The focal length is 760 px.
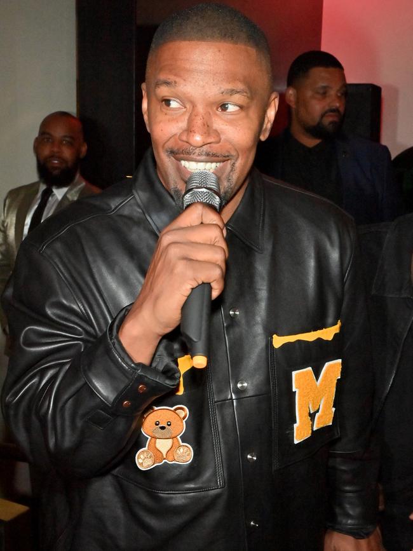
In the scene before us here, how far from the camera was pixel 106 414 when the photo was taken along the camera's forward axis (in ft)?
4.20

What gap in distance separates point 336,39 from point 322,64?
2.39m

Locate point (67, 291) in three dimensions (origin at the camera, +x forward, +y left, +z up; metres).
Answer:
(1.45, 0.27, -0.03)

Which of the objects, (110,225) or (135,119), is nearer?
(110,225)

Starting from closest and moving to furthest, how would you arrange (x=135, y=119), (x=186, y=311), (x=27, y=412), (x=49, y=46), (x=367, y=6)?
(x=186, y=311) → (x=27, y=412) → (x=135, y=119) → (x=49, y=46) → (x=367, y=6)

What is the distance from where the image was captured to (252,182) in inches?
66.7

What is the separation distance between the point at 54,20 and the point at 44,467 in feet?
14.0

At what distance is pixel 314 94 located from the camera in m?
4.16

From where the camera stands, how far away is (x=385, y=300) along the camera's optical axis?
1978 mm

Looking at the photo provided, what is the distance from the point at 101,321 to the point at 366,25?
5.39 m

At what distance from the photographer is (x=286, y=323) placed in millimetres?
1588

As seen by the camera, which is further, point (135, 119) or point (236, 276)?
point (135, 119)

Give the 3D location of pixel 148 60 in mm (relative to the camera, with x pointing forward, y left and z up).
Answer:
(1537, 117, 437)

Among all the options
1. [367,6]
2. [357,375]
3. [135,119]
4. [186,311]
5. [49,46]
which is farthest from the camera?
[367,6]

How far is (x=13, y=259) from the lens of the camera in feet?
13.8

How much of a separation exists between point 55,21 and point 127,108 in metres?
1.37

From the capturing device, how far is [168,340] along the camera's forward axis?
1466 mm

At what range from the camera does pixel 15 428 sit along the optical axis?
139 centimetres

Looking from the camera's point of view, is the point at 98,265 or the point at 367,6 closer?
the point at 98,265

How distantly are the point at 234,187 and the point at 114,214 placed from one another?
263mm

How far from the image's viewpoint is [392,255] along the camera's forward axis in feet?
6.59

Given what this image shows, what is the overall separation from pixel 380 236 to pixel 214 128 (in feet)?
2.59

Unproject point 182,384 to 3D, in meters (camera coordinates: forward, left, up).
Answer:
(1.47, 0.05, -0.21)
